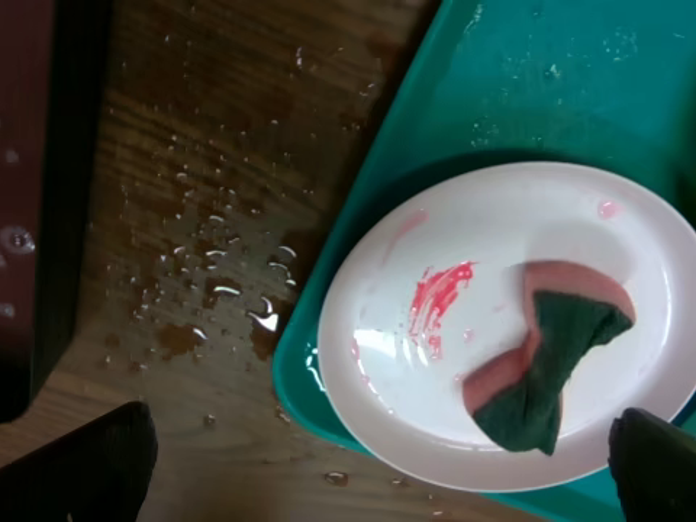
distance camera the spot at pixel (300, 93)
~199 millimeters
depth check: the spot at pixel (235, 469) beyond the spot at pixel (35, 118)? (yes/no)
yes
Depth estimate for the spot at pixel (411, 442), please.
~263 millimeters
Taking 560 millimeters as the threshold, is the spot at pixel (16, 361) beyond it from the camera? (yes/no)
no
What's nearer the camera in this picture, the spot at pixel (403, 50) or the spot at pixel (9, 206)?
the spot at pixel (403, 50)
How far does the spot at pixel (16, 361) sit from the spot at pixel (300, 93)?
~209 millimeters
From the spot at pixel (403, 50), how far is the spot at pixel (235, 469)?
~257 millimeters
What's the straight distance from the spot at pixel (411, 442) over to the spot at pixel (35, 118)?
~240 millimeters
